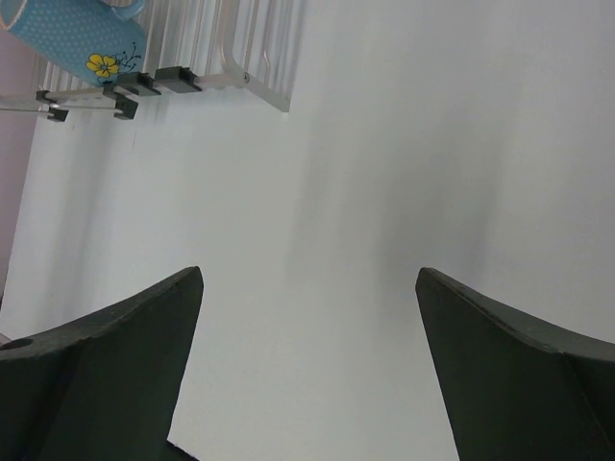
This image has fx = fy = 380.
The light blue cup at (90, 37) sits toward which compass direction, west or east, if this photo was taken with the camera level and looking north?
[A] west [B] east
[A] west
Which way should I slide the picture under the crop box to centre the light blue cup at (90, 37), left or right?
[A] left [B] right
[B] right
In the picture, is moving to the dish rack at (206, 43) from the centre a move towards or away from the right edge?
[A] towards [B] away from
[B] away from
